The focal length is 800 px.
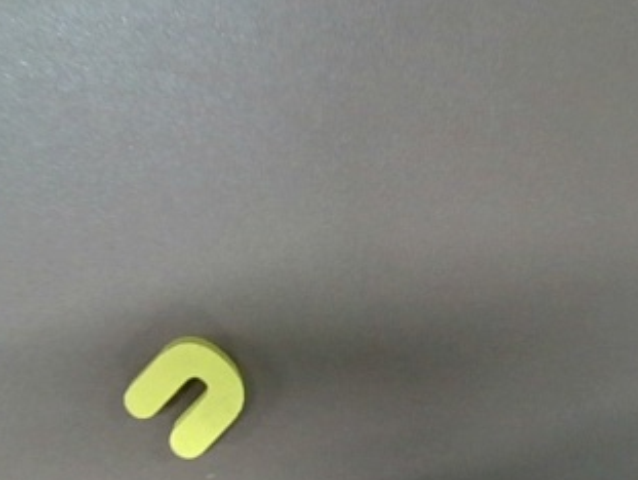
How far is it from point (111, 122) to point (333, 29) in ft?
0.182

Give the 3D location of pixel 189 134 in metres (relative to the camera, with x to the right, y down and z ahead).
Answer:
(-0.030, -0.024, 0.185)

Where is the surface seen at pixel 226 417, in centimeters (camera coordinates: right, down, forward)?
(-2.2, 4.2, 18.4)

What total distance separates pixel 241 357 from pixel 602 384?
0.303ft

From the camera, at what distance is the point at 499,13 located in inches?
7.60

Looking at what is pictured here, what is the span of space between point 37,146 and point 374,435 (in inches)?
4.19

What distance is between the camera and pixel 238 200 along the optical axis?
18.8cm

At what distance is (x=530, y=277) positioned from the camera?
0.199 m

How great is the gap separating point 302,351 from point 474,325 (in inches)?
1.70

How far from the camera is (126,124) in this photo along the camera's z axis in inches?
7.20

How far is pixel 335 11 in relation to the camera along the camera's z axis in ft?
0.616

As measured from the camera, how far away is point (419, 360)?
19.7 centimetres

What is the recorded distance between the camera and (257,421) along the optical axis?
19.2cm

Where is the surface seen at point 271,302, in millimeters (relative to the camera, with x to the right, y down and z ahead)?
(-12, 15, 191)

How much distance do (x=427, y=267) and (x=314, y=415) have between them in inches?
1.79

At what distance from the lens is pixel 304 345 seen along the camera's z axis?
193 mm

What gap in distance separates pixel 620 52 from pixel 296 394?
0.114m

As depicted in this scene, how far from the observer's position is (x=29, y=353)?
0.183 meters
